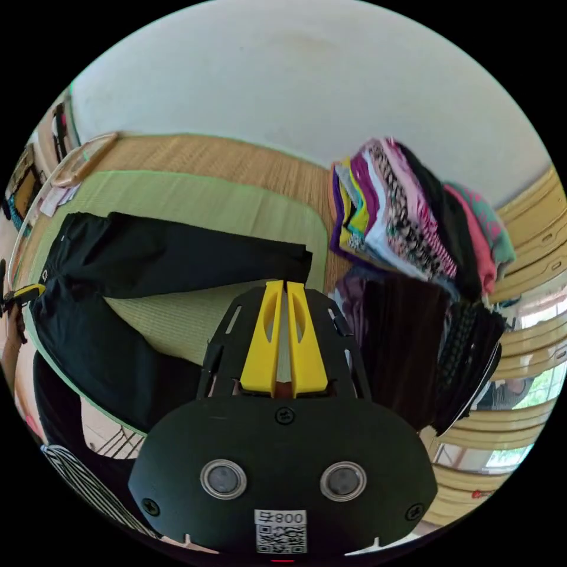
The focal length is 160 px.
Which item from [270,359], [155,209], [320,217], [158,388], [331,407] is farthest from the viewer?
[320,217]

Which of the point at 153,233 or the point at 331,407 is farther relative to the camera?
the point at 153,233

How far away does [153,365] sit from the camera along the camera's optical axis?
234 mm

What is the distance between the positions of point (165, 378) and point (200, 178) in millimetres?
503

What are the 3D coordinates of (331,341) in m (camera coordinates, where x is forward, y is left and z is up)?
(0.077, -0.022, -0.025)

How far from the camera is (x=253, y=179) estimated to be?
0.43 meters

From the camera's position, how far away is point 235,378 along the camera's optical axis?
61mm

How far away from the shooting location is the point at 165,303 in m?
0.28

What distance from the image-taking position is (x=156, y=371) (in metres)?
0.23

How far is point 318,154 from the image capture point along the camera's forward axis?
1.639ft

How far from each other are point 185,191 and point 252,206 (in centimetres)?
19.3

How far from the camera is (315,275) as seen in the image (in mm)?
393

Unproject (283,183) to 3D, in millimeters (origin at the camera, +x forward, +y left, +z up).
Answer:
(455, 6, 329)

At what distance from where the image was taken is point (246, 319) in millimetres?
86

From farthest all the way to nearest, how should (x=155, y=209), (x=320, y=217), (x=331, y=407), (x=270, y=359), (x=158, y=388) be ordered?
(x=320, y=217) → (x=155, y=209) → (x=158, y=388) → (x=270, y=359) → (x=331, y=407)

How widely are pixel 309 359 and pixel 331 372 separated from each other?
0.01m

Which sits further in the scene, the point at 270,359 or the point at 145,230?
the point at 145,230

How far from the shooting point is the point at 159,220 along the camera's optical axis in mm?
306

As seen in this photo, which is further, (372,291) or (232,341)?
(372,291)

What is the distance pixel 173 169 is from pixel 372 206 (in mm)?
562

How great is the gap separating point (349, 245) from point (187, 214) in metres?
0.41

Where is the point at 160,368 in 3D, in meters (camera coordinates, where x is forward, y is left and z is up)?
(0.239, 0.232, -0.146)

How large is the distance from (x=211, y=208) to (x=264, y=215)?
5.46 inches
